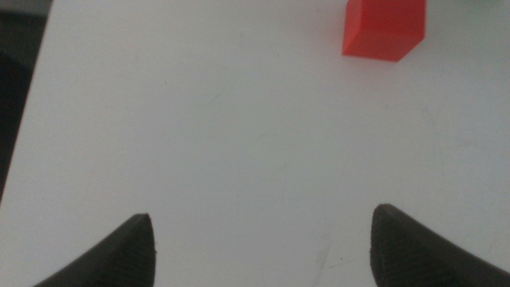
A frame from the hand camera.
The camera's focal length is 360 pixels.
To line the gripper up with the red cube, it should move 3.6 inches right and 2.0 inches up.
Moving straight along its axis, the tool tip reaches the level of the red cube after 7.0 inches.
